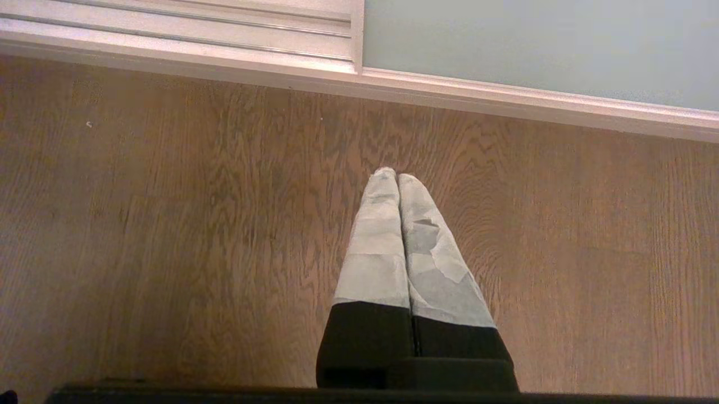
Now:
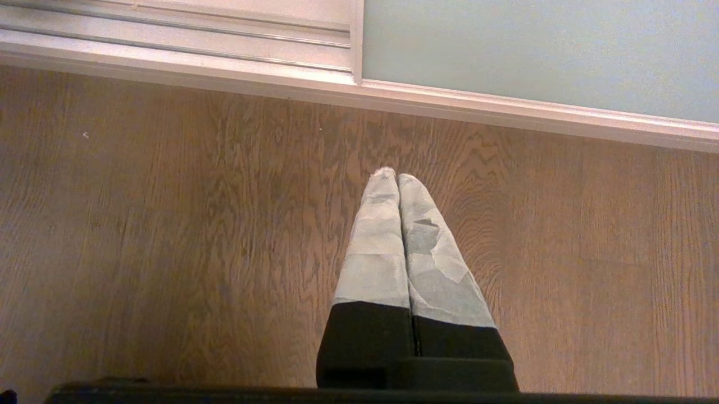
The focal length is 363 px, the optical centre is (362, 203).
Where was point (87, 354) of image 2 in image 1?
[90, 341]
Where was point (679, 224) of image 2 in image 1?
[677, 212]
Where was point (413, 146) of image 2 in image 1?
[413, 135]
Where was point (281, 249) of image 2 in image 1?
[282, 237]
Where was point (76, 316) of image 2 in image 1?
[79, 303]
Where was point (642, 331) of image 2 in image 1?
[641, 318]
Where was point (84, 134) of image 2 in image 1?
[87, 124]
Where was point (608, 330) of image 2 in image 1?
[606, 317]
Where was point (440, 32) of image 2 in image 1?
[440, 17]
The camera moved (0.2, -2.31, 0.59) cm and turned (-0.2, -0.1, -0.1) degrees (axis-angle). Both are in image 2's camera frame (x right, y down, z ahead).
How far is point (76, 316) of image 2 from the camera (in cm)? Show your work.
Match in image 1: (79, 303)
Lens distortion: small
Without the rotation = (79, 303) rotated by (0.2, 0.1, 0.1) degrees = (80, 301)
Parallax in y = 301 - 316 = -15 px
Pixels from centre = 301 - 203 = 98 px
Depth = (focal length * move down - pixels from centre * move ahead) / parallax = (363 * (-2.31) - 98 * 0.59) / (-15) = (-838.53 - 57.82) / (-15) = -896.35 / (-15) = 59.8 cm
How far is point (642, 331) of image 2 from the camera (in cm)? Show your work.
Match in image 1: (641, 318)
Lens distortion: small
Without the rotation = (641, 318) rotated by (0.2, 0.1, 0.1) degrees = (642, 317)
Parallax in y = 317 - 331 = -14 px
Pixels from centre = 317 - 203 = 114 px
Depth = (focal length * move down - pixels from centre * move ahead) / parallax = (363 * (-2.31) - 114 * 0.59) / (-14) = (-838.53 - 67.26) / (-14) = -905.79 / (-14) = 64.7 cm
